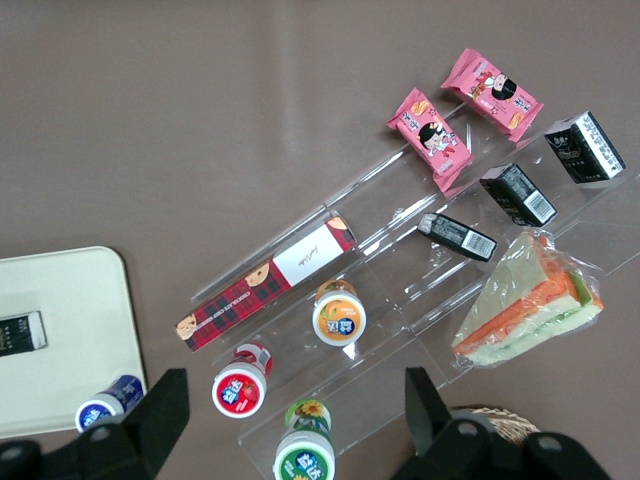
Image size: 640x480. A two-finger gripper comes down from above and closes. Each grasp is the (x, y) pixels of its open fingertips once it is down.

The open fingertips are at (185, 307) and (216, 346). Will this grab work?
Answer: No

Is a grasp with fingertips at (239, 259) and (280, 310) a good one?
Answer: Yes

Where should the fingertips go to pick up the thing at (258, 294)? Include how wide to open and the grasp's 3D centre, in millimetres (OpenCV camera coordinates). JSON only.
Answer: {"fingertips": [[253, 260], [282, 300]], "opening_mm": 63, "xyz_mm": [-70, 50, 481]}

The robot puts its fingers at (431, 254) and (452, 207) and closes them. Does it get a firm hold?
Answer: Yes

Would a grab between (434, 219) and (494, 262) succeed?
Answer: No

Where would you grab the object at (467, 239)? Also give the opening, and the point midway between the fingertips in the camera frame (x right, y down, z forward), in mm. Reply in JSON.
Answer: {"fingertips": [[442, 256], [461, 215]], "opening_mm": 51, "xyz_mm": [146, -5, 442]}

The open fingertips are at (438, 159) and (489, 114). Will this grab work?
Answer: No

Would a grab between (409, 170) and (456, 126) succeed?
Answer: Yes

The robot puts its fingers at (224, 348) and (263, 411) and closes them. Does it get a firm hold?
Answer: Yes

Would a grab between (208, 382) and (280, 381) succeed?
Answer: Yes

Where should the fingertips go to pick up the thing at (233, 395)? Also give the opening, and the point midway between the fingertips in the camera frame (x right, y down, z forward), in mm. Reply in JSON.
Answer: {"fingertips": [[212, 366], [274, 394]], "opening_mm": 76, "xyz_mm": [-91, 157, 430]}

